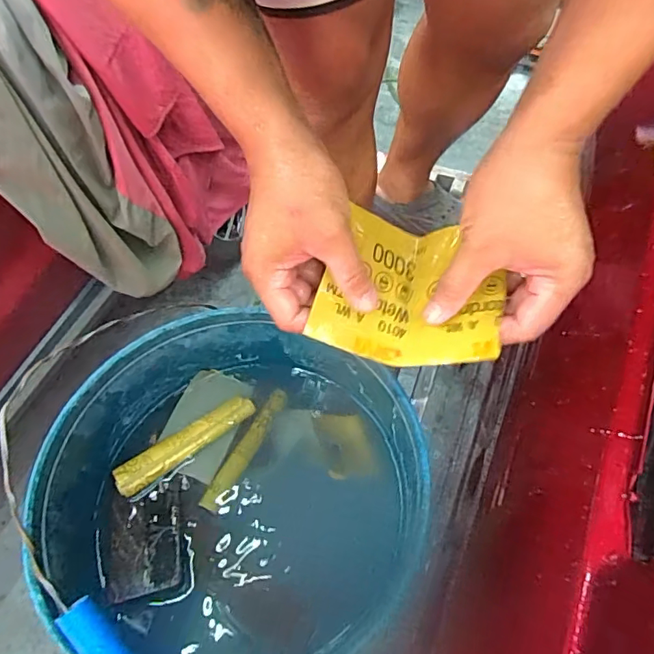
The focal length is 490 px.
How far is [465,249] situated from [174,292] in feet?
5.28

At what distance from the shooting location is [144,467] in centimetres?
47.4

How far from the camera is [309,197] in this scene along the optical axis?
317 millimetres

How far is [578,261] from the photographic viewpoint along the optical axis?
292mm

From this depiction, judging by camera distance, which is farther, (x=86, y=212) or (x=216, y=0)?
(x=86, y=212)

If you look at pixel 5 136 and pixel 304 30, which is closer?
pixel 304 30

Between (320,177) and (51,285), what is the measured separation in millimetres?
982

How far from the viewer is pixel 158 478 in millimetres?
474

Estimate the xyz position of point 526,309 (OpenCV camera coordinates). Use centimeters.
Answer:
(12.5, -1.1, 31.0)

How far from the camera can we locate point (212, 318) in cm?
46.6

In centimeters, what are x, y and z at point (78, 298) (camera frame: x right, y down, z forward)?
(-59.3, -6.8, 118.0)

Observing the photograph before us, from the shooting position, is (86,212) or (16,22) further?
(86,212)

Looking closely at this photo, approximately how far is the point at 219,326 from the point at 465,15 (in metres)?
0.39

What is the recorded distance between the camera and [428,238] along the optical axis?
1.294 ft

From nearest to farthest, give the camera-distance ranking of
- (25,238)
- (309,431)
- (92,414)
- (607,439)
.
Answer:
(607,439), (92,414), (309,431), (25,238)

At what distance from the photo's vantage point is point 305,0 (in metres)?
0.35

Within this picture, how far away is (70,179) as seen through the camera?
0.97 m

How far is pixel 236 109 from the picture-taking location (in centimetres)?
31.4

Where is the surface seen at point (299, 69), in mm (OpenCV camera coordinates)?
(-22, -205, 393)

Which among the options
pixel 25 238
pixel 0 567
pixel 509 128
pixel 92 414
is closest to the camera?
pixel 509 128

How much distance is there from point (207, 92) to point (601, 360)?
0.35 meters

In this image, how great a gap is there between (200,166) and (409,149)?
2.389ft

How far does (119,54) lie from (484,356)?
971 mm
